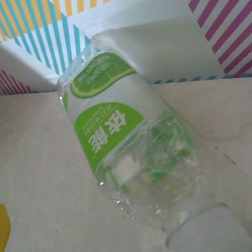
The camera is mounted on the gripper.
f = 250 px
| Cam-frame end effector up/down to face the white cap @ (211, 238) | down |
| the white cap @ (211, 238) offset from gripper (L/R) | right 0.03 m |
